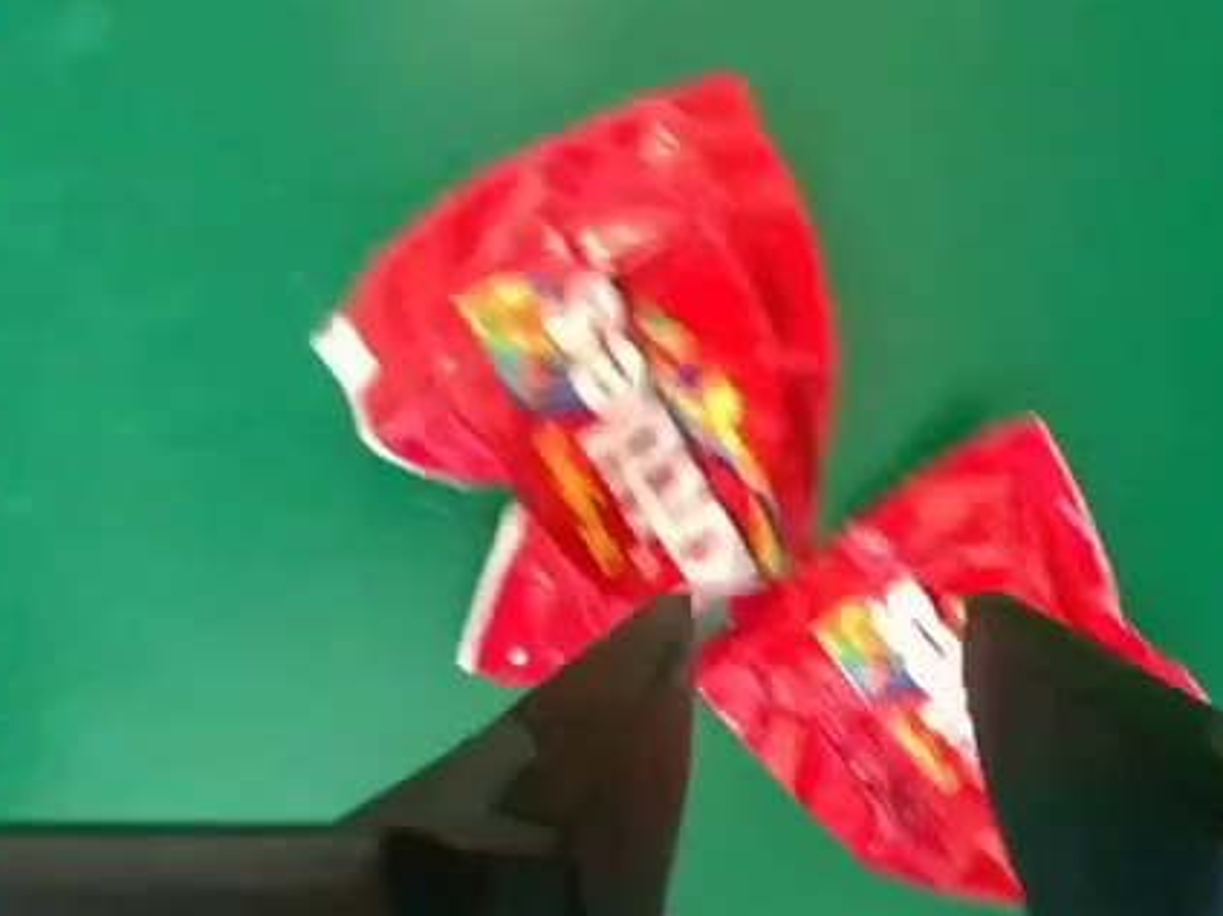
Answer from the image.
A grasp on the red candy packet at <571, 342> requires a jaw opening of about 6 cm.
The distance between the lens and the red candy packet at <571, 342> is 12 cm.
